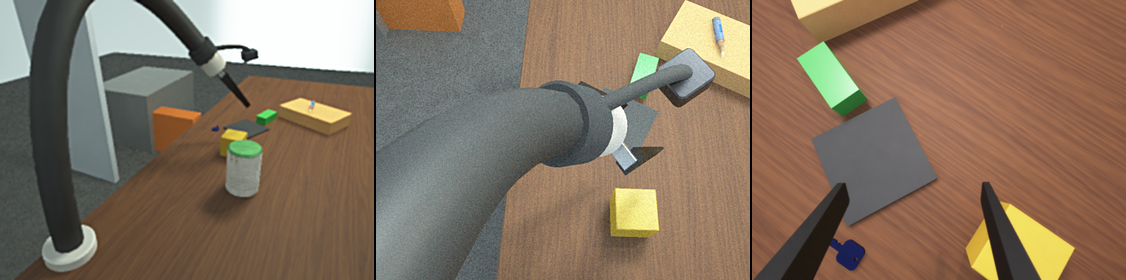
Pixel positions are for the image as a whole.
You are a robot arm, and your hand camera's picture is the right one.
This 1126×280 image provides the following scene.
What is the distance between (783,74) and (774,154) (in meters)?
0.101

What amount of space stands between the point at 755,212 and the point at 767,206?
1.4 centimetres

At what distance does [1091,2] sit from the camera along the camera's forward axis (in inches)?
11.08

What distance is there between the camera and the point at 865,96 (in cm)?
25.7

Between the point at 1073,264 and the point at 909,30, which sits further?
the point at 909,30

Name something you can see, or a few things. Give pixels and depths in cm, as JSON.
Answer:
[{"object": "block", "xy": [1033, 240], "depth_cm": 17.0}, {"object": "tile", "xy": [874, 159], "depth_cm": 24.1}, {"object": "key", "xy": [848, 253], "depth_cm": 22.3}]

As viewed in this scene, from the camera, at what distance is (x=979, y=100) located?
10.13 inches

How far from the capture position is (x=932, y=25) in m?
0.282

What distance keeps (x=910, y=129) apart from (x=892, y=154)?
0.034m

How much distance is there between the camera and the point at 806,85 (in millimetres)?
269

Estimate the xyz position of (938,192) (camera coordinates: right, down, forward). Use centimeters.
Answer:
(-0.1, 5.7, 23.6)

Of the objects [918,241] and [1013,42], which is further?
[1013,42]

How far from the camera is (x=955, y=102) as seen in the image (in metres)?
0.258

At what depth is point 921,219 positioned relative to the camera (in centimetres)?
23.1

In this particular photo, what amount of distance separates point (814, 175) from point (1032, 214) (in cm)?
23.9

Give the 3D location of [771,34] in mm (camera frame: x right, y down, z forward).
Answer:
(-219, -138, 288)

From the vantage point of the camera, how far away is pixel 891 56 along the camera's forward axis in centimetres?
27.4

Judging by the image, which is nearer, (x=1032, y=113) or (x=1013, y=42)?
(x=1032, y=113)
